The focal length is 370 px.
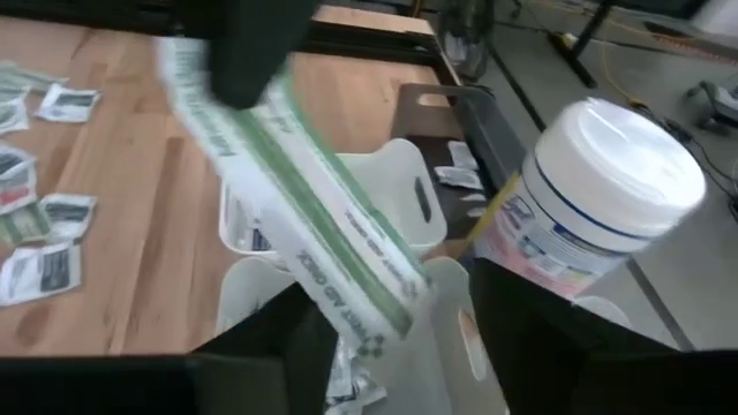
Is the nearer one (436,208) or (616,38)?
(436,208)

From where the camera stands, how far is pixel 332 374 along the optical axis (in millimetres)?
288

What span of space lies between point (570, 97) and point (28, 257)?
291.9cm

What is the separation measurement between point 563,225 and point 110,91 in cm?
52.7

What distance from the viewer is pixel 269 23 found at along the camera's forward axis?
75 mm

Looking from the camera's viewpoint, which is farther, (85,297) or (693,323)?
(693,323)

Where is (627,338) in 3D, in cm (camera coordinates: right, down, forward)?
(4.2, 2.2, 6.1)

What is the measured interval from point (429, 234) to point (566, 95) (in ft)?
8.876

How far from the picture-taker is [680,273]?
69.11 inches

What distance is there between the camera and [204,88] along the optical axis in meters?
0.074

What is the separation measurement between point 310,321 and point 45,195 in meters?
0.414

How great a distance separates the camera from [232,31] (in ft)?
0.233

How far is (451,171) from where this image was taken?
1.642 feet

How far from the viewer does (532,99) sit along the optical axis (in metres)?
2.434

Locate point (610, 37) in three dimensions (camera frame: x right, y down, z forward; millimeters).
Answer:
(2133, -1547, 3365)

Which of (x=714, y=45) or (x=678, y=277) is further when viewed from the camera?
(x=714, y=45)

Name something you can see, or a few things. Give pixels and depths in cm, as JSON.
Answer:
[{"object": "green-and-white strip", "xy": [293, 197], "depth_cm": 8.1}]

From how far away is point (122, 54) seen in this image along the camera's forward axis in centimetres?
50.7
